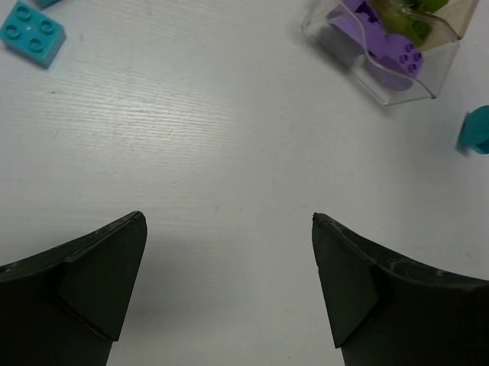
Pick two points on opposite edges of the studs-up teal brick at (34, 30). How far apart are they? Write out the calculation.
True size ~ 3.3 cm
Endpoints: (21, 54), (43, 16)
Size in the image = sqrt((43 - 21)**2 + (54 - 16)**2) = 44 px
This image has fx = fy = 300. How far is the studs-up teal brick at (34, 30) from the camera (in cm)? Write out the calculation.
Depth = focal length * true size / size in the image = 300 * 3.3 / 44 = 22.5 cm
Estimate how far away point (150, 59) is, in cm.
27.1
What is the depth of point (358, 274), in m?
0.09
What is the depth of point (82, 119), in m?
0.25
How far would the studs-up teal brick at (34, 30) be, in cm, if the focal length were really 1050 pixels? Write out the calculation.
Depth = focal length * true size / size in the image = 1050 * 3.3 / 44 = 78.8 cm
